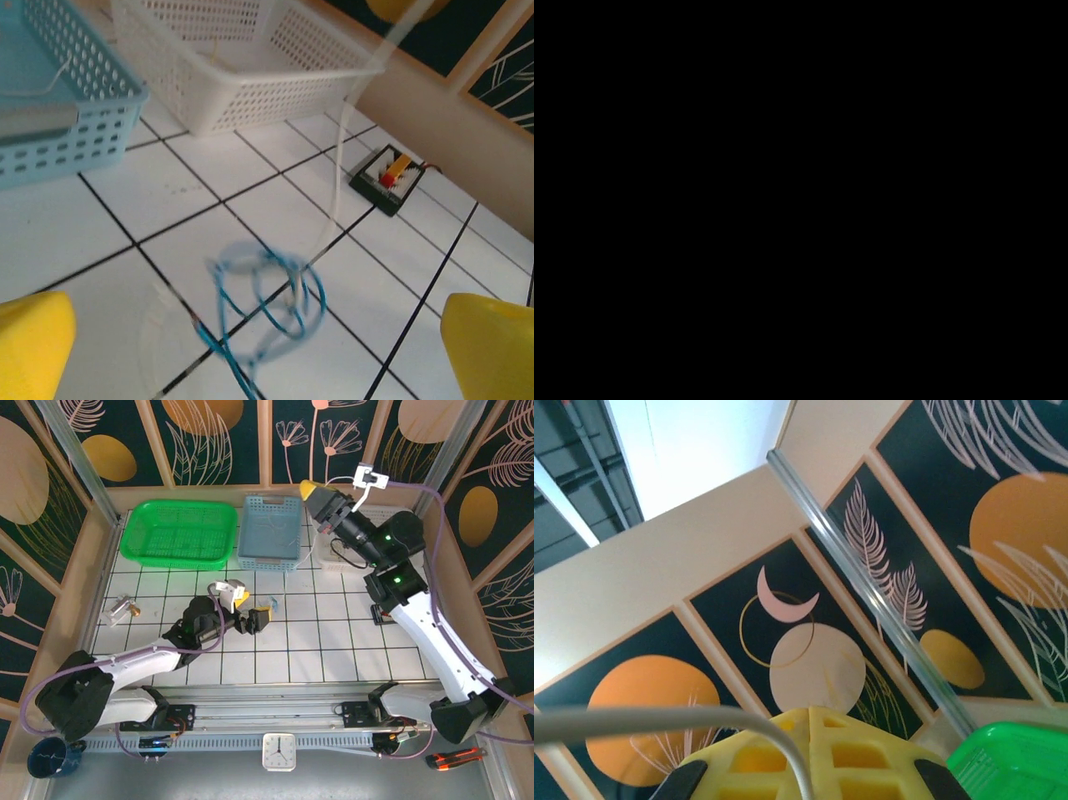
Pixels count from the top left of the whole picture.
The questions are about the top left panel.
**Question:** Is the small black tray at x=385, y=179 on the left or right of the gripper as seen in the photo?
**Answer:** right

